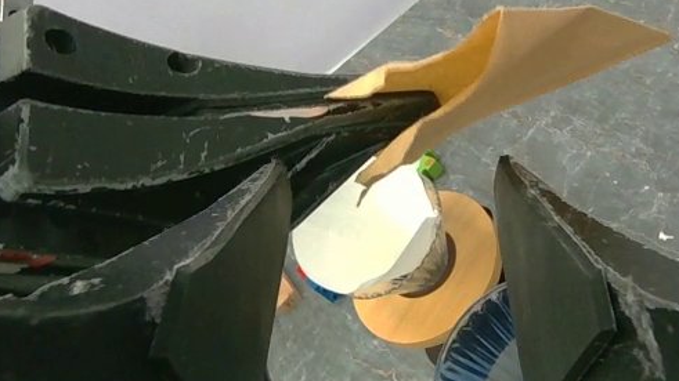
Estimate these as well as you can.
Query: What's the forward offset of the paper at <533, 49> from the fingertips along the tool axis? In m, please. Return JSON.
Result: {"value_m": 0.018}
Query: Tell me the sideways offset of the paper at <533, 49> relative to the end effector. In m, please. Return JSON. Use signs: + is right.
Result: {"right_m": 0.033}
